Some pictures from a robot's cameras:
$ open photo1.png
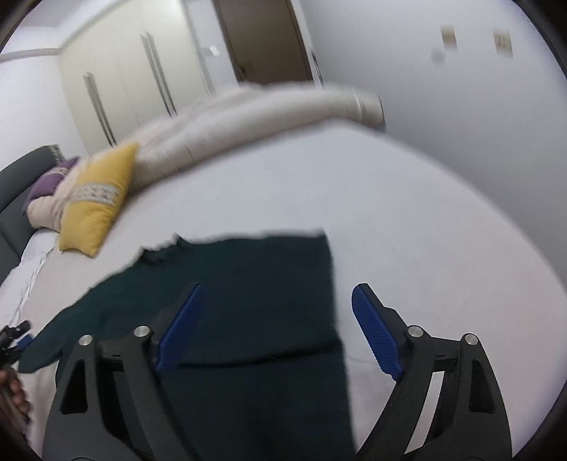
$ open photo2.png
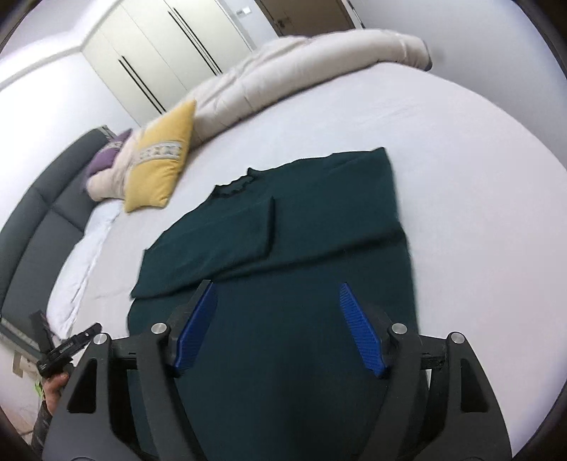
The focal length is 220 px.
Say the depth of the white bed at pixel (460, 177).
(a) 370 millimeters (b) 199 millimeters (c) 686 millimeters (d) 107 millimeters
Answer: (b) 199 millimeters
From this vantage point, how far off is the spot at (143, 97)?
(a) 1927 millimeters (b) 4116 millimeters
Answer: (a) 1927 millimeters
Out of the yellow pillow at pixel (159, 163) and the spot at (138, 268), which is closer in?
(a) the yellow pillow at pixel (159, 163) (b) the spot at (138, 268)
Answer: (b) the spot at (138, 268)
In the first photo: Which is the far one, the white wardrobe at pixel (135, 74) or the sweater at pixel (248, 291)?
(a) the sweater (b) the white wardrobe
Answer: (b) the white wardrobe
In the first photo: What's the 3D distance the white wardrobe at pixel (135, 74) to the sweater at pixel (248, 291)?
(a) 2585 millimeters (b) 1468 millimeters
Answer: (a) 2585 millimeters
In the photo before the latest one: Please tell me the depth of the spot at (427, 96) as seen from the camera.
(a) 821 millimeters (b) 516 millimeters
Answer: (a) 821 millimeters
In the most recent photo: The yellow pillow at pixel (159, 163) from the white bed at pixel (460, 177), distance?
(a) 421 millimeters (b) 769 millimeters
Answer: (b) 769 millimeters
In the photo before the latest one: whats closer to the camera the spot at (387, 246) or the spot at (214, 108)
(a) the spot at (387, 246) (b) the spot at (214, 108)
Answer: (a) the spot at (387, 246)
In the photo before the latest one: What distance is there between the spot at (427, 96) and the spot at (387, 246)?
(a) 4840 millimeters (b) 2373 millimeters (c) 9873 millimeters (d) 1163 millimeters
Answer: (d) 1163 millimeters
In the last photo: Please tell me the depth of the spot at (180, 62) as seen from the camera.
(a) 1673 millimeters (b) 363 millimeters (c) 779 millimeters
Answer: (a) 1673 millimeters
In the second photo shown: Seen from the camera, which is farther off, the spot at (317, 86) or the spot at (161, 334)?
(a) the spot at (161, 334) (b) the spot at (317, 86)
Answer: (b) the spot at (317, 86)
